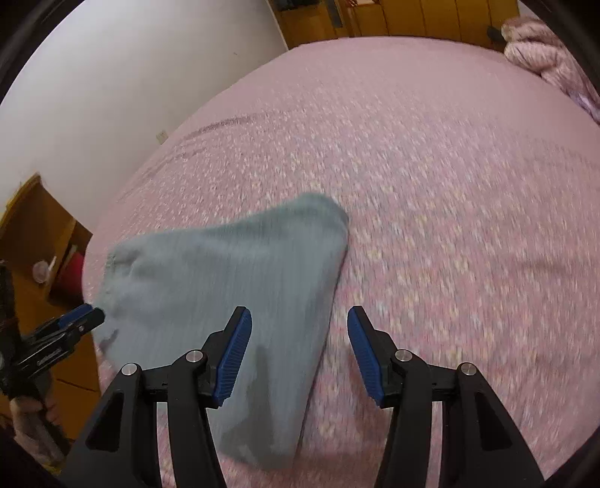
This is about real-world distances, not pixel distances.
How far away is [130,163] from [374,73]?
1436 mm

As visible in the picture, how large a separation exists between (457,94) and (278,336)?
39.0cm

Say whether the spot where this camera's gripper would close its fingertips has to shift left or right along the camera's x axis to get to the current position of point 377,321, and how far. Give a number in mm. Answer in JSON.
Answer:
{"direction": "right", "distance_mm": 43}

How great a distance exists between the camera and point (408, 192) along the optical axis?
0.546 ft

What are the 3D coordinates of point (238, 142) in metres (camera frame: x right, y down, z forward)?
(-0.094, -0.167, 0.309)

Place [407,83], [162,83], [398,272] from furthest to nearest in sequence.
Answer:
[162,83] → [407,83] → [398,272]

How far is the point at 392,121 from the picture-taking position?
22.4cm

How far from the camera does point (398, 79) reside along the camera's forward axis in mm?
286

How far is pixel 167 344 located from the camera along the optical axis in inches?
6.22

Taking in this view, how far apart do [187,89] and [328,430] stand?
1987mm

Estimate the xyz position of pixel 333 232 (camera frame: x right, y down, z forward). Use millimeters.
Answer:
(23, -15, 161)

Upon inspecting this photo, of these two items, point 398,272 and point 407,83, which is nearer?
point 398,272

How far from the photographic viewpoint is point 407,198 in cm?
16.4

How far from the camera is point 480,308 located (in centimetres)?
10.4

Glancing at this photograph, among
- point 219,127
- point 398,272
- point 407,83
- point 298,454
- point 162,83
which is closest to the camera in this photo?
point 298,454

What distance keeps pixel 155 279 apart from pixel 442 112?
371 mm

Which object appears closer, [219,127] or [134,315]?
[134,315]

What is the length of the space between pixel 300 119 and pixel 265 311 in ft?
0.871

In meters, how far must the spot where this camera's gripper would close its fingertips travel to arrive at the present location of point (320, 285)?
0.025

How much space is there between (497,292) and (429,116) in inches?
8.51

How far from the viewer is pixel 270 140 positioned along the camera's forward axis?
0.277 meters

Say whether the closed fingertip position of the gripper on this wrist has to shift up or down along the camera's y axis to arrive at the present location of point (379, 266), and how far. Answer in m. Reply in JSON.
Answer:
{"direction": "up", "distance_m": 0.029}

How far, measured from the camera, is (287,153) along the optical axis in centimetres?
24.6

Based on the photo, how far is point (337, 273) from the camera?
0.147 metres

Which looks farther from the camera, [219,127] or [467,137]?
[219,127]

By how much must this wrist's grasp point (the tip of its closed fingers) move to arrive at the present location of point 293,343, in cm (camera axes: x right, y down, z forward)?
(-0.6, 1.6, 0.0)

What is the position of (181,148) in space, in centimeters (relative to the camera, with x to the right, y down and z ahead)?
(-24.6, -21.7, 39.6)
